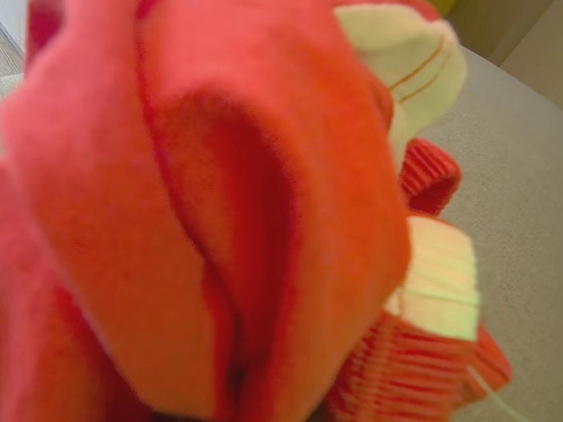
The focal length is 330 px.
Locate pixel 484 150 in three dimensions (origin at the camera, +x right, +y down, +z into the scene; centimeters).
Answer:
(20.8, -6.2, 37.7)

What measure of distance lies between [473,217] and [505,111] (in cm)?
26.2

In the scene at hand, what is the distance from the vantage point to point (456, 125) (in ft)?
1.283

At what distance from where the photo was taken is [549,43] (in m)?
1.005

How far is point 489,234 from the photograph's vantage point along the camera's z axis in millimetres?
283

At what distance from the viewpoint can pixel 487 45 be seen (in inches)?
34.68

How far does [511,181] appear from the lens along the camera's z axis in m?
0.353

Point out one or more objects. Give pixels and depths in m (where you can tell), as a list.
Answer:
- seat [535,213]: 0.328 m
- cream-and-red striped band [436,282]
- clothing [183,213]

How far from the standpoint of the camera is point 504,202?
0.321 m

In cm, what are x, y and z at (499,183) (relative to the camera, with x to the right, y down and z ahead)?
(20.2, -2.5, 34.1)

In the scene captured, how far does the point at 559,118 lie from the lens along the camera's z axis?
0.526m

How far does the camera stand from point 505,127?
0.436 metres
